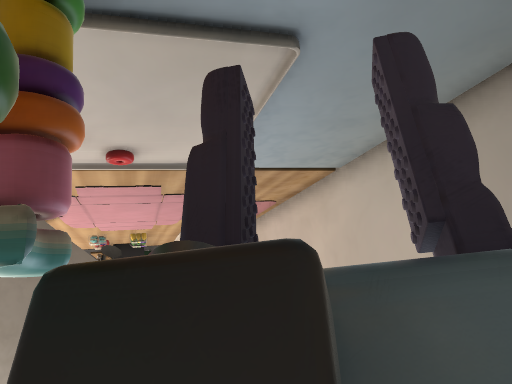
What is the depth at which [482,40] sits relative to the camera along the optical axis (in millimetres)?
320

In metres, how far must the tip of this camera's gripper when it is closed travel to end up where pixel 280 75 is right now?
0.225

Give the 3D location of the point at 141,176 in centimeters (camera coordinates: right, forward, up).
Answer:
(-18.0, 61.8, 2.4)

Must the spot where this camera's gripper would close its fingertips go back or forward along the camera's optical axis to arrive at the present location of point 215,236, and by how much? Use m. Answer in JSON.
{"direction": "back", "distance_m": 0.035}

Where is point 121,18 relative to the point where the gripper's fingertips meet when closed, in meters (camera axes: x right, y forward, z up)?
(-0.085, 0.138, 0.081)

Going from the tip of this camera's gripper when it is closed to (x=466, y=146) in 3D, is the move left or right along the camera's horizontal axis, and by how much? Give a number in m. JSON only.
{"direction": "right", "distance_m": 0.044}

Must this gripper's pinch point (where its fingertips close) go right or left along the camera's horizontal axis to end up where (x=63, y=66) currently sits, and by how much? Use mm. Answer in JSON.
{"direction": "left", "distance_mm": 61}

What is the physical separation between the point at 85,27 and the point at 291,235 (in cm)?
71.1

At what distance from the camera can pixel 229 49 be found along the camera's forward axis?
29.5cm

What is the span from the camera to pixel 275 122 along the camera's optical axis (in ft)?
1.478

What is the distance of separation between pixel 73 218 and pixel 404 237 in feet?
2.336

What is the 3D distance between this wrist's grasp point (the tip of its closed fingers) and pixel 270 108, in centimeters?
30.4

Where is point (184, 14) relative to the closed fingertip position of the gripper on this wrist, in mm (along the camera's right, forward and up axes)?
(-45, 144, 86)

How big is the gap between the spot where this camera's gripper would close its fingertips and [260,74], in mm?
231

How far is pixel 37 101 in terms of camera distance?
11.4cm

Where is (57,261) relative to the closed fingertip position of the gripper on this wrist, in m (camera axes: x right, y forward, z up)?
(-0.058, 0.004, -0.052)

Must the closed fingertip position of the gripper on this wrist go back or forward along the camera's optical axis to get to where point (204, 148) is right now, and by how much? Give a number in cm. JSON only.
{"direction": "back", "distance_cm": 2.1}

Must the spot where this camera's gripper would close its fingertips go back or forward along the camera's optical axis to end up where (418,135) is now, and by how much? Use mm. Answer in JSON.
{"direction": "back", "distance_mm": 32}

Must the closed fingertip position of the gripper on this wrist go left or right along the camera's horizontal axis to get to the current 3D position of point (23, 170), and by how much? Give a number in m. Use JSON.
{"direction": "left", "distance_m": 0.064}

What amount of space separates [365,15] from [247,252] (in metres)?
0.282
